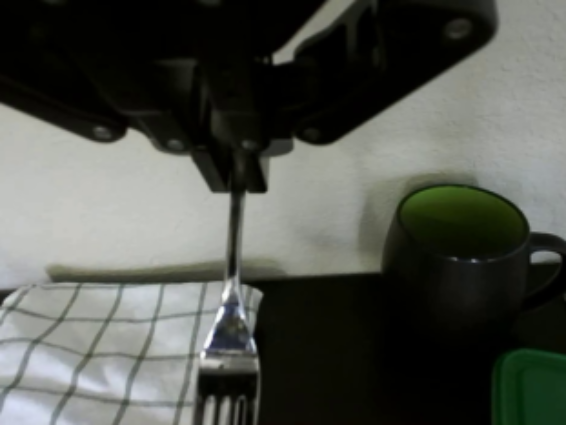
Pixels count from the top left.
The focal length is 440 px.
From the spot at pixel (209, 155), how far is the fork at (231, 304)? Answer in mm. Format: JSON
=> {"answer_mm": 57}
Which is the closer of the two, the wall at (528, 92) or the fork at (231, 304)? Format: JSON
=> {"answer": "fork"}
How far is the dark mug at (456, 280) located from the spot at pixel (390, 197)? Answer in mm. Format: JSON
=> {"answer_mm": 116}
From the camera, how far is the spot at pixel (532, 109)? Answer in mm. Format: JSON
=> {"answer_mm": 320}
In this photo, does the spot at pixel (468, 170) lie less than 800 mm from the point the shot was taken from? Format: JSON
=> {"answer": true}
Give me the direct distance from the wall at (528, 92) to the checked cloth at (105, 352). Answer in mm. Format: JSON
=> {"answer_mm": 372}
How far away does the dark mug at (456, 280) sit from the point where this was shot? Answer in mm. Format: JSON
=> {"answer_mm": 272}
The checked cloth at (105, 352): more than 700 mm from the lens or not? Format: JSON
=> {"answer": false}
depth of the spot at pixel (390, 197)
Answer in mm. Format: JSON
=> {"answer_mm": 372}
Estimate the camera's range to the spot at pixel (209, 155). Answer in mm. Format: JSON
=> {"answer_mm": 140}
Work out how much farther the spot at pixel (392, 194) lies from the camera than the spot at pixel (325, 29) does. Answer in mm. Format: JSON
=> {"answer_mm": 256}
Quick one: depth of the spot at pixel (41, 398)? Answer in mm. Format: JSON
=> {"answer_mm": 318}
